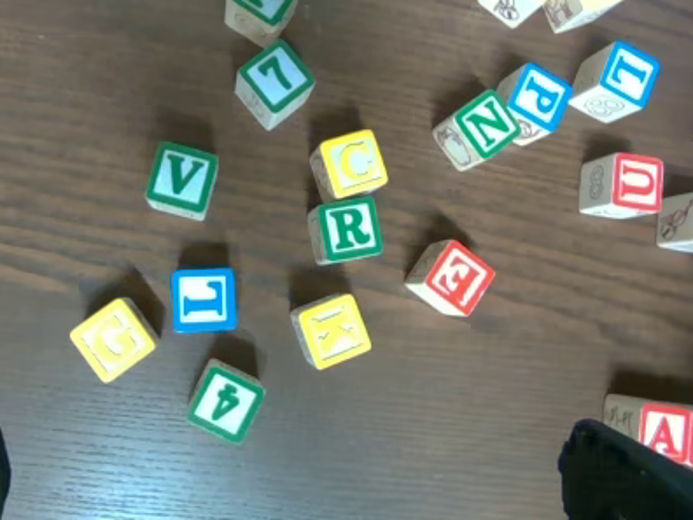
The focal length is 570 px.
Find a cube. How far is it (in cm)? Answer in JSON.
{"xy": [272, 77], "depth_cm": 28.9}
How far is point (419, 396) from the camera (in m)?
0.319
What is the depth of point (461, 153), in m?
0.316
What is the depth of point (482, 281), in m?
0.296
